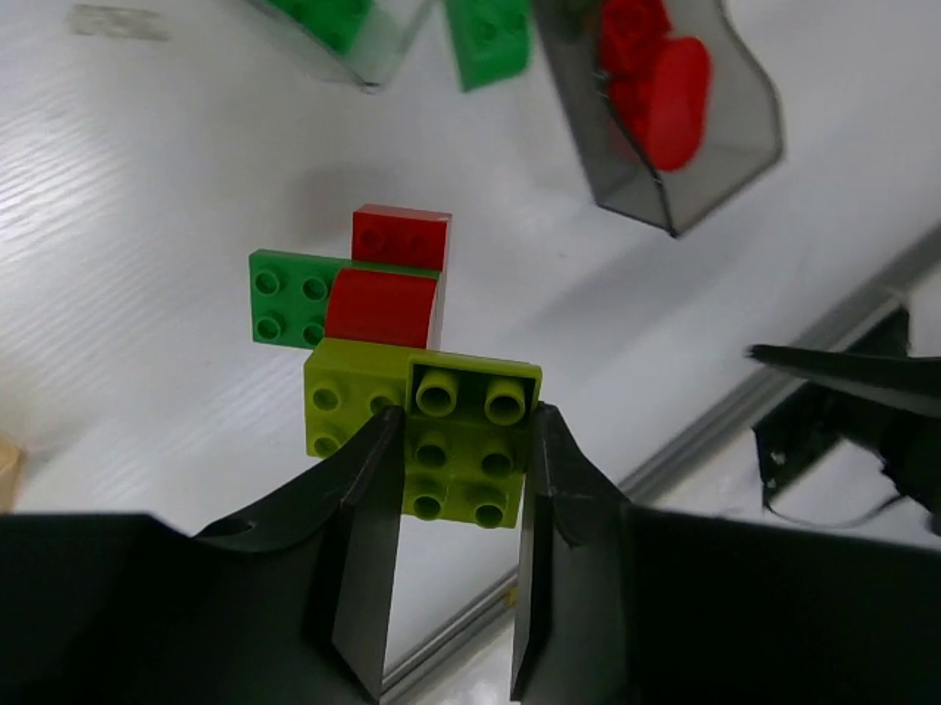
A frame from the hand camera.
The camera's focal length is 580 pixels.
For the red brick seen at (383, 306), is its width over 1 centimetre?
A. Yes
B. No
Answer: A
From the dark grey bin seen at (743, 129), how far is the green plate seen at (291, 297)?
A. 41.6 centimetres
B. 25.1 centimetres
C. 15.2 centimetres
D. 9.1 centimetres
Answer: B
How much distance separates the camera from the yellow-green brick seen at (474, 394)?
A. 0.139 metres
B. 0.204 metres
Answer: A
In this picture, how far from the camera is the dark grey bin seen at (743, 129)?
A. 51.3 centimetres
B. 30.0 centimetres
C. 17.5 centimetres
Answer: B
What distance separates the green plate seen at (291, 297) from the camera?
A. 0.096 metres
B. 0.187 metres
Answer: B
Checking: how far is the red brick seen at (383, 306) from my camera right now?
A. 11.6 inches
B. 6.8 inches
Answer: B
